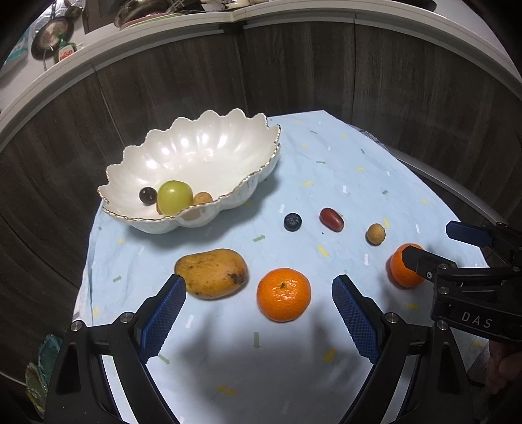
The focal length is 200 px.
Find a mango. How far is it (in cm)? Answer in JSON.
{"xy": [212, 272], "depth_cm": 16.9}
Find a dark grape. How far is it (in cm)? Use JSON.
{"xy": [147, 195], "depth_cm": 26.2}
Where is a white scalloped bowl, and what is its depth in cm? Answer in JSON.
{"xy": [202, 146], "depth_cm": 35.6}
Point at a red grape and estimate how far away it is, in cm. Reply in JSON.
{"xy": [331, 219], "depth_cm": 21.9}
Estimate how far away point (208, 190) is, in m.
0.284
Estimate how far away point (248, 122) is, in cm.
32.2
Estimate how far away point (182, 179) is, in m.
0.313
